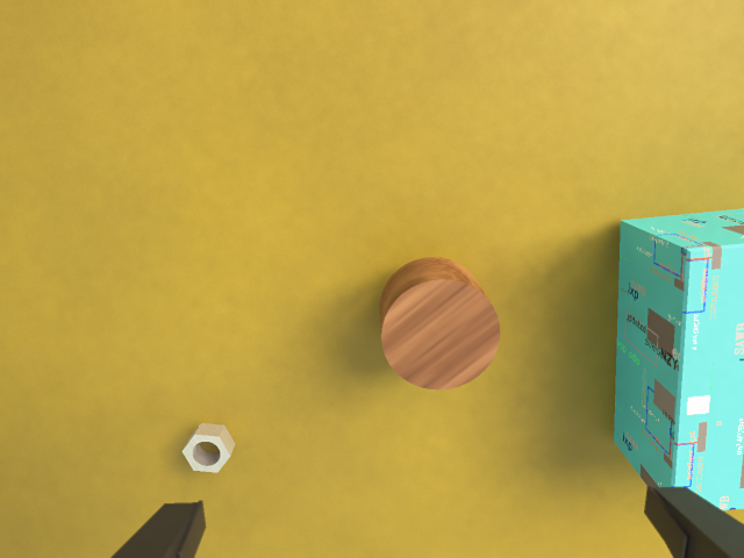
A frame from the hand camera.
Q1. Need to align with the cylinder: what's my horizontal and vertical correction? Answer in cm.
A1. 1.2 centimeters right; 1.1 centimeters up

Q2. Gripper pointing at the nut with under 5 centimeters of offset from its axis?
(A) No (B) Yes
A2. A

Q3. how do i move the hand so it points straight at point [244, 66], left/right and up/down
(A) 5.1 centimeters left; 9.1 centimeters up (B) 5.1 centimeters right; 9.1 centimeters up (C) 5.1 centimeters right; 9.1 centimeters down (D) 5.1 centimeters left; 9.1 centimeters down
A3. A

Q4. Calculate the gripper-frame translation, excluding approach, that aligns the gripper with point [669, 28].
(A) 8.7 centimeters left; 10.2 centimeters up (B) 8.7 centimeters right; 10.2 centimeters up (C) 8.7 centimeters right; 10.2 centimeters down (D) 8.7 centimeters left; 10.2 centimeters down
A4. B

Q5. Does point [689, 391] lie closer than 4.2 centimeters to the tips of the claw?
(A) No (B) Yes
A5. A

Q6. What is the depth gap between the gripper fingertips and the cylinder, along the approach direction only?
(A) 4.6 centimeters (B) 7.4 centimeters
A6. B

